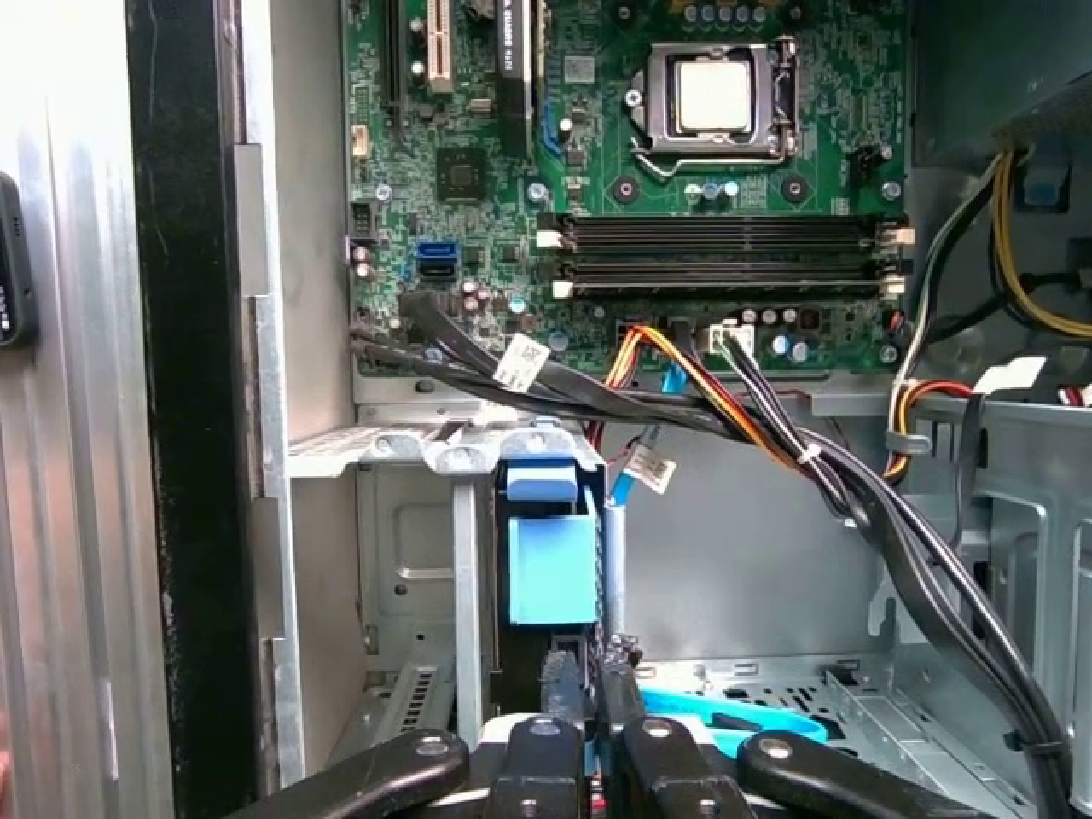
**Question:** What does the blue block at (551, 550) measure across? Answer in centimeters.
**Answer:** 2.1 centimeters

